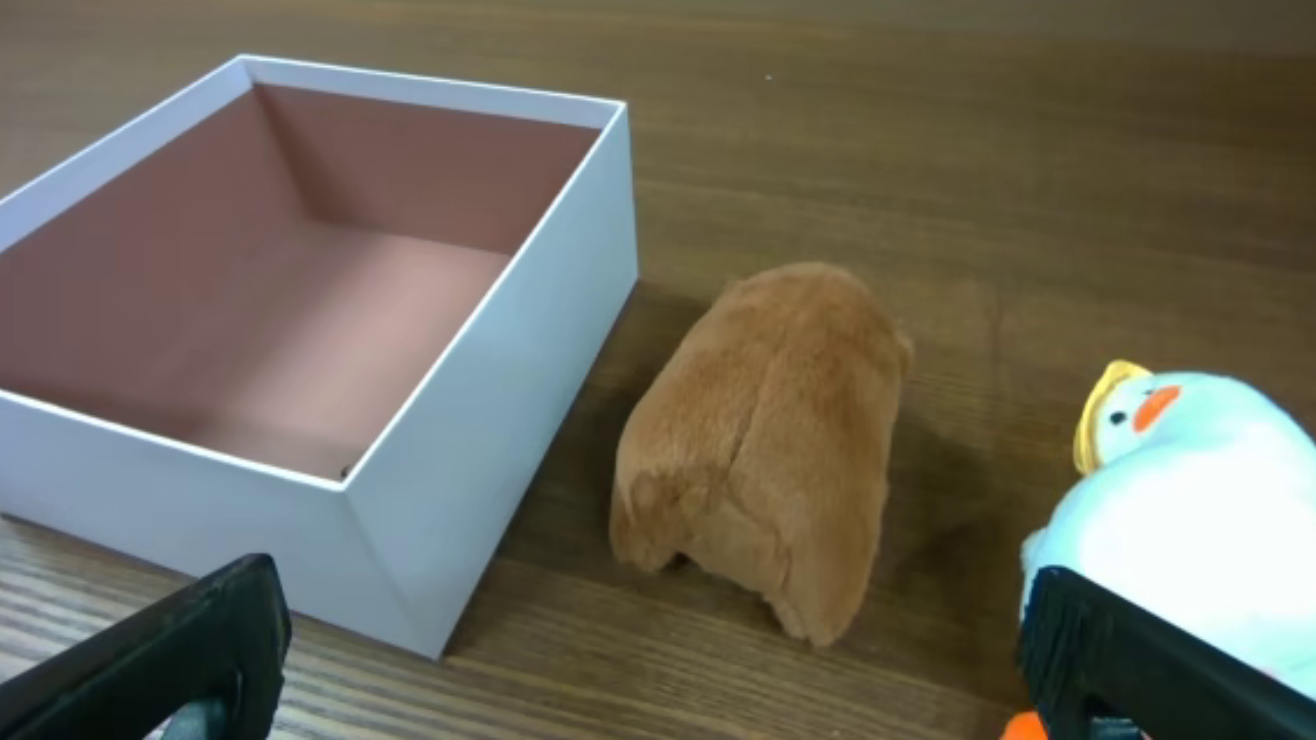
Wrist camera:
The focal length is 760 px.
If this photo were mirrored by mistake, on which side of the white penguin-like toy would the brown plush appear, right or left? right
Which way would a fan aimed from the brown plush at the white penguin-like toy push the air, right or left as seen by the camera? right
